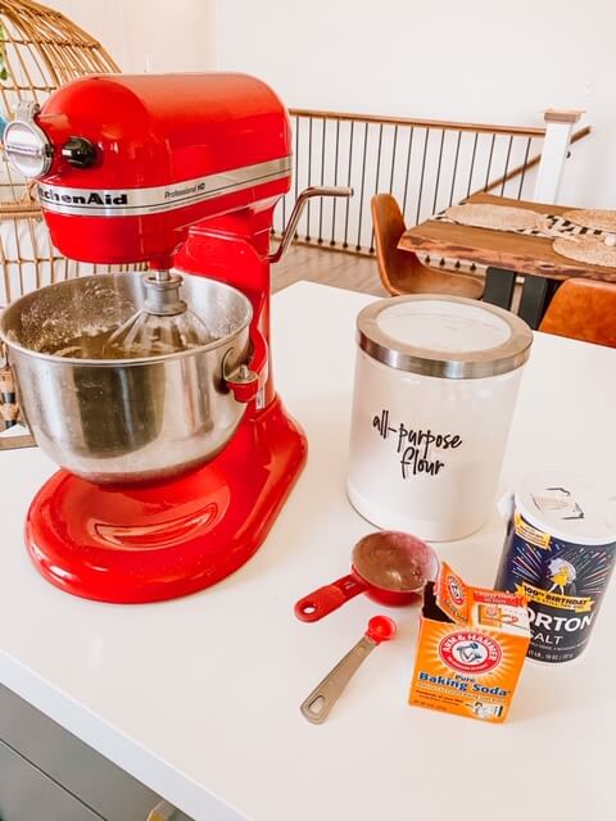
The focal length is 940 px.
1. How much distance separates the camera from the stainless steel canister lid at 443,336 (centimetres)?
The stainless steel canister lid at 443,336 sits about 87.3 centimeters away.
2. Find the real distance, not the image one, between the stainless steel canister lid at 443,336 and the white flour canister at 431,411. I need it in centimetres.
I'd say 7.7 centimeters.
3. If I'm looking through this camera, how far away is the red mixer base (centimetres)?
Depth: 86.7 centimeters.
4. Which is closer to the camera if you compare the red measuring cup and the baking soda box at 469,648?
The baking soda box.
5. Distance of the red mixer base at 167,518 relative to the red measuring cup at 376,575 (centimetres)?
The distance is about 19.8 centimeters.
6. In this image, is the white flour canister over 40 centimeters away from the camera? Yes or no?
Yes
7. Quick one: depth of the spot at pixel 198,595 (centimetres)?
The spot at pixel 198,595 sits about 84.4 centimeters away.
